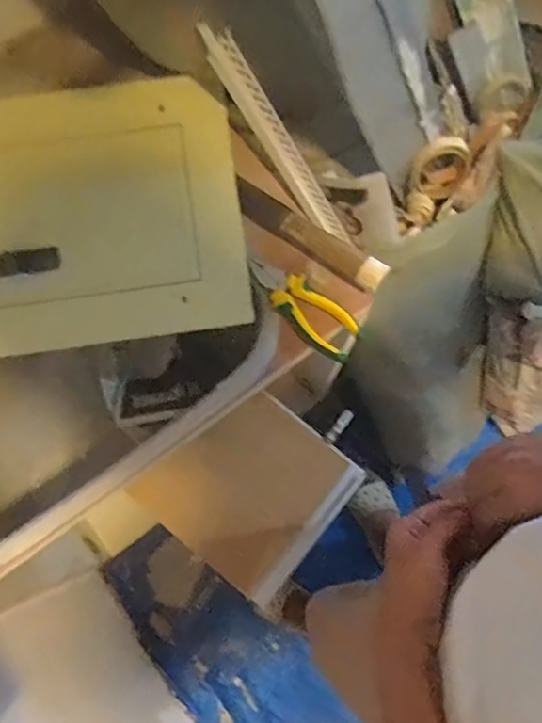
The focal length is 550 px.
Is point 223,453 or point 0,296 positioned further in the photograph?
point 223,453

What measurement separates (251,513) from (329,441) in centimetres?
21.0

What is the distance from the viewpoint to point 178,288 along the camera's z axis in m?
0.621

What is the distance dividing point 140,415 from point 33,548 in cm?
20.2

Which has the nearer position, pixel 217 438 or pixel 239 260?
pixel 239 260

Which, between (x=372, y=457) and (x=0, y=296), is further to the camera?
(x=372, y=457)

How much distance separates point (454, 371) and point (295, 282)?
573 millimetres

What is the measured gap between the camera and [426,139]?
0.774 m

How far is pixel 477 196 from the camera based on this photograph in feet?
2.758

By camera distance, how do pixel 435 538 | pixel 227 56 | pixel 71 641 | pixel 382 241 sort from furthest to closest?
pixel 71 641 → pixel 382 241 → pixel 227 56 → pixel 435 538

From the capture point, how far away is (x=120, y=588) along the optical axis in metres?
1.375

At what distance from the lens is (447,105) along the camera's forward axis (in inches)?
33.51

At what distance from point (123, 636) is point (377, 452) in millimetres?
723

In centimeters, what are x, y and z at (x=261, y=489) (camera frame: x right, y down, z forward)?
(-2.0, 25.3, 109.0)

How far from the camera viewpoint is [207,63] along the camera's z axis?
571 mm

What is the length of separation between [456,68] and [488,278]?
1.149 feet

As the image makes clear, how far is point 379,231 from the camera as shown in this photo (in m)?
0.769

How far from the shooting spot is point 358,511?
137.3 cm

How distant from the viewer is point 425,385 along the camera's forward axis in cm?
109.5

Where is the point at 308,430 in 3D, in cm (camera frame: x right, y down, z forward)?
(7.4, 13.8, 110.0)

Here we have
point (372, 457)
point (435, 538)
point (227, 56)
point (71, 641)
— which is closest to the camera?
point (435, 538)

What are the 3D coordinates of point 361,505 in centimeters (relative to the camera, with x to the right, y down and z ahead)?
(22.7, 35.8, 137.2)

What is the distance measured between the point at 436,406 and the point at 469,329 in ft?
0.686
